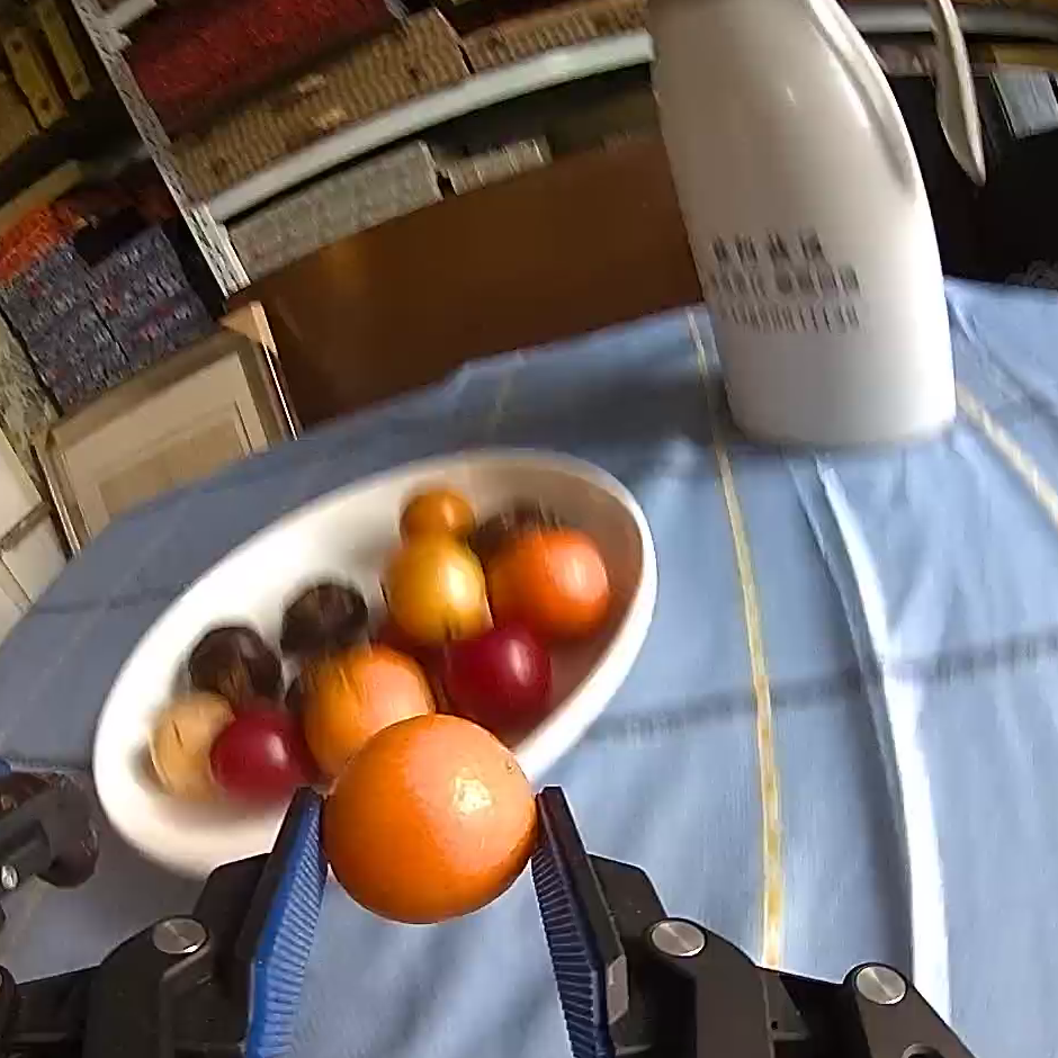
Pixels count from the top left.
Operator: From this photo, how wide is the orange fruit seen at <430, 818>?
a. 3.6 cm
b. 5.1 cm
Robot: a
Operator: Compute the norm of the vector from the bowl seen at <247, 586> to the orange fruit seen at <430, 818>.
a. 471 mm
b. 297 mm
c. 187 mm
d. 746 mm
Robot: b
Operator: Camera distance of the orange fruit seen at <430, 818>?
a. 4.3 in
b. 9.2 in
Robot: a
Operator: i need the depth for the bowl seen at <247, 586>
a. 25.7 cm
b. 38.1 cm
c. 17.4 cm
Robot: b
